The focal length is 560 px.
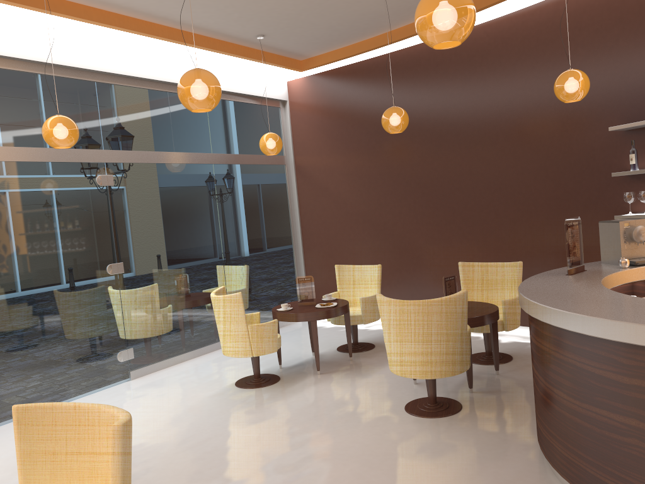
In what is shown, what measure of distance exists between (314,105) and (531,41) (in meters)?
3.35

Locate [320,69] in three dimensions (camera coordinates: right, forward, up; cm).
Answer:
(-3, 853, 264)

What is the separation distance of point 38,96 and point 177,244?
2.30 m

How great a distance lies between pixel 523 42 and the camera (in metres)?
6.39

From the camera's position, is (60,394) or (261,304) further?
(261,304)

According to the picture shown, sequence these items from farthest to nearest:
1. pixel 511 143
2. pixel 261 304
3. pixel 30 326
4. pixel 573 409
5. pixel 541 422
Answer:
1. pixel 261 304
2. pixel 511 143
3. pixel 30 326
4. pixel 541 422
5. pixel 573 409

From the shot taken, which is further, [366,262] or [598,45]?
[366,262]

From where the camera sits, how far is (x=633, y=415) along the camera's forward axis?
2648 mm

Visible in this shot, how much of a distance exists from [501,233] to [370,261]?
207 centimetres

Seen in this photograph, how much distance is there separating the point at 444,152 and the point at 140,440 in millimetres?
4979

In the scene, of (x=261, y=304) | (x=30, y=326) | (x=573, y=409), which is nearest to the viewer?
(x=573, y=409)

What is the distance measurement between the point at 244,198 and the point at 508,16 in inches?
164

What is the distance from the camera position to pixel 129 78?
657cm

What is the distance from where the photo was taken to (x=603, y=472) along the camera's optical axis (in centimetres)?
285

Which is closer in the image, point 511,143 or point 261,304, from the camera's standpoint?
point 511,143

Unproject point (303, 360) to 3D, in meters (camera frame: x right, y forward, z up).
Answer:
(-0.23, 6.56, -1.40)

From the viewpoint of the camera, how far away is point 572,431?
3.05m

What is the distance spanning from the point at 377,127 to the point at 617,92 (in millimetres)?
3193

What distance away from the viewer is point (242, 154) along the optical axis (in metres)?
8.05

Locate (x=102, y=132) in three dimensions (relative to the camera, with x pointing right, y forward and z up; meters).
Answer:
(-2.47, 6.27, 1.23)

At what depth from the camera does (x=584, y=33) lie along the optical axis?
582 cm

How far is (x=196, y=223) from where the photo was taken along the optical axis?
7.31 m

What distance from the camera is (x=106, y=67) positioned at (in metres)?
6.24
